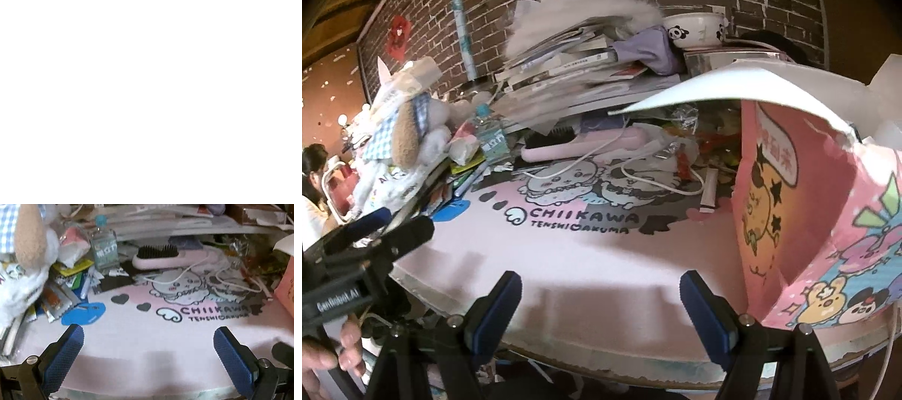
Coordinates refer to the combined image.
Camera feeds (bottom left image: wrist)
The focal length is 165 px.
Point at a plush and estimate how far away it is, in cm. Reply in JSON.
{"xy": [30, 236], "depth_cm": 15.8}
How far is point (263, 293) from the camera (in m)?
0.276
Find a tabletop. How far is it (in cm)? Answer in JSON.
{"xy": [147, 339], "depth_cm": 20.3}
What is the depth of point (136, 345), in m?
0.196
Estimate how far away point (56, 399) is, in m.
0.126
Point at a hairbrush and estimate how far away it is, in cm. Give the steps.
Location: (160, 257)
Edges: (174, 245), (175, 267)
Apparent size = √((175 - 174)² + (267 - 245)²) = 22 px
True size ≈ 4.6 cm
Depth = focal length · true size / apparent size = 165 · 4.6 / 22 = 34.5 cm
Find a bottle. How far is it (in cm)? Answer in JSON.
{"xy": [104, 248], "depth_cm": 30.6}
